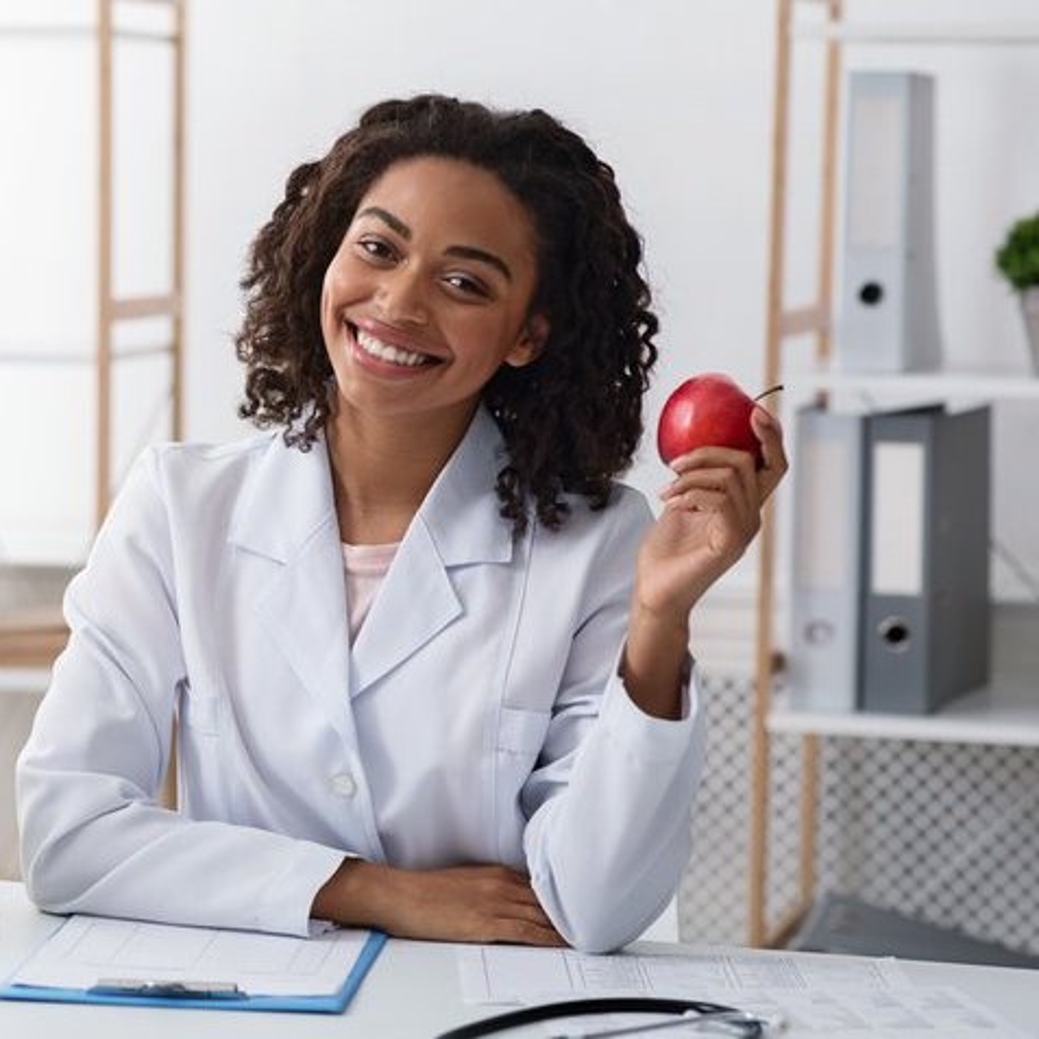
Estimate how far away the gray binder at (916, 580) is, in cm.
335.9
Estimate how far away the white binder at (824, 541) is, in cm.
339.2
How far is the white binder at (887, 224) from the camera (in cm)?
332.8
